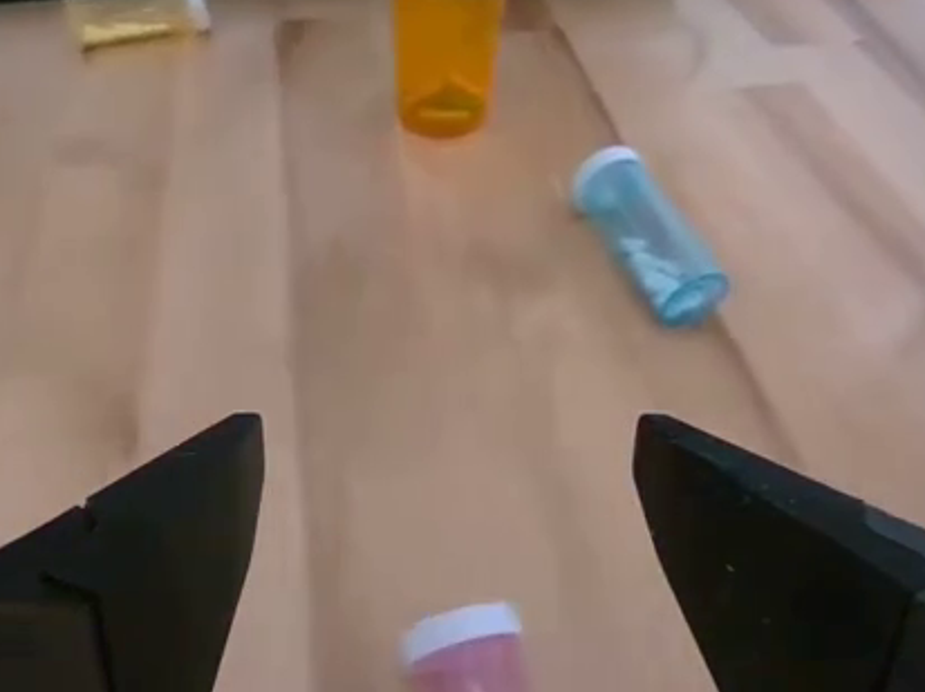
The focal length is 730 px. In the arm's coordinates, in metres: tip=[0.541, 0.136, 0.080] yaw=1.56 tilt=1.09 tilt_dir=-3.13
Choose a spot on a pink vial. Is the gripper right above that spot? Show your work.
Pink vial: pixel (462, 646)
Where the gripper would land: (448, 595)
Error right in the image ≈ 0.003 m
Error up in the image ≈ -0.010 m
Image right, in the arm's axes = (cos(yaw), sin(yaw)) = (cos(1.56), sin(1.56)) = (0.011, 1.000)
Image up, in the arm's axes = (-sin(yaw), cos(yaw)) = (-1.000, 0.011)
Move = error right × image right + error up × image up = 0.003 × (0.011, 1.000) + (-0.010) × (-1.000, 0.011) = (0.010, 0.003) m
Goal = tip + move = (0.541, 0.136) + (0.010, 0.003) = (0.551, 0.139) m
Length of the move = √(0.010² + 0.003²) = 0.010 m
Lined up (within 0.02 m)? 0.010 < 0.02, so yes
